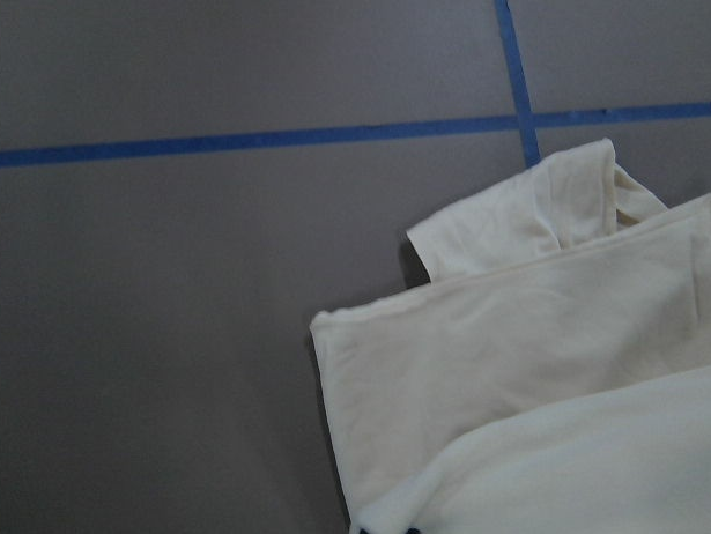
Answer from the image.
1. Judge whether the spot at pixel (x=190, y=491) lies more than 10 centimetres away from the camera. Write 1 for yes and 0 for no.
1
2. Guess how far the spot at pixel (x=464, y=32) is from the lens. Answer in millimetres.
Maybe 349 millimetres.
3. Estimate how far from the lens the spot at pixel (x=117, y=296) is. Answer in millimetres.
I'd say 302 millimetres.
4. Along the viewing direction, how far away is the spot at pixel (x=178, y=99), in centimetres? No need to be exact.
It's 33 centimetres away.
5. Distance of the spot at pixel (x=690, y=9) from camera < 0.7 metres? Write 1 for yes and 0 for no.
1
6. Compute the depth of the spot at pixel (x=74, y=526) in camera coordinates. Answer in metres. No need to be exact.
The depth is 0.28 metres.
